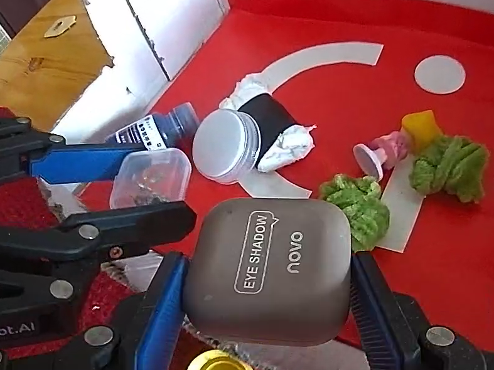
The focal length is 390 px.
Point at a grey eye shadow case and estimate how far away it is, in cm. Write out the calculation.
Position in the image: (267, 278)
Endpoints: (189, 268), (349, 273)
Size in the image = √((349 - 189)² + (273 - 268)²) = 160 px
Actual size ≈ 4.6 cm
Depth = focal length × actual size / size in the image = 390 × 4.6 / 160 = 11.2 cm
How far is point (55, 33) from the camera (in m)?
0.425
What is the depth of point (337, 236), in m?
0.112
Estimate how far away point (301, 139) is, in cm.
20.0
